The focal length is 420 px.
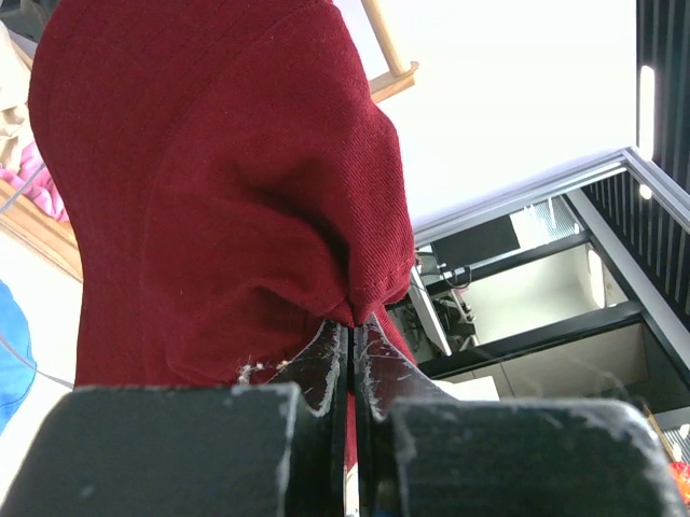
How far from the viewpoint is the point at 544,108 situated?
79.8 centimetres

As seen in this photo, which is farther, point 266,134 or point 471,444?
point 266,134

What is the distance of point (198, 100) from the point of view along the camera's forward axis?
11.9 cm

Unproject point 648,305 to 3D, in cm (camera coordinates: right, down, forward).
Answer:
(286.0, 44.3, 399.8)

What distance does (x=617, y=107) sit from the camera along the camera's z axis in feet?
2.64

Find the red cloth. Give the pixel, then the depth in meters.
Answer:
(216,183), 0.118 meters

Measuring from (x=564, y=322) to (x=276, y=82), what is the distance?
4.79 m

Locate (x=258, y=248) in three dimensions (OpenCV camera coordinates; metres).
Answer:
(-0.026, -0.003, 0.119)

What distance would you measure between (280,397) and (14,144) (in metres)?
0.71

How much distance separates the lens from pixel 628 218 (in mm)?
4233

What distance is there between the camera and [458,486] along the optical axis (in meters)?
0.03

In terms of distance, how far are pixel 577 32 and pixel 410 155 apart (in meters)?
0.35

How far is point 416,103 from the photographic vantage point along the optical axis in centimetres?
77.5

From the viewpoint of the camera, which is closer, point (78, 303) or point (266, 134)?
point (266, 134)

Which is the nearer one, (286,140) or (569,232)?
(286,140)

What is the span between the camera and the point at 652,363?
13.147ft

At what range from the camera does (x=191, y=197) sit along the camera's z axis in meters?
0.12

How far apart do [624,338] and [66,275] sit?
4734 mm
